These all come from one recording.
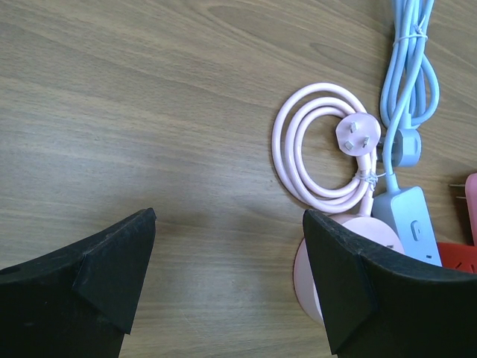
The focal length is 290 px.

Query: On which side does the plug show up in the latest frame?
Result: right
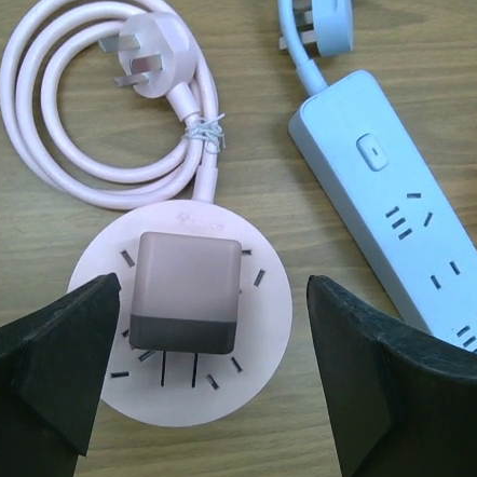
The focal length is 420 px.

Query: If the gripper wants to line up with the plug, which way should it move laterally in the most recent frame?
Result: left
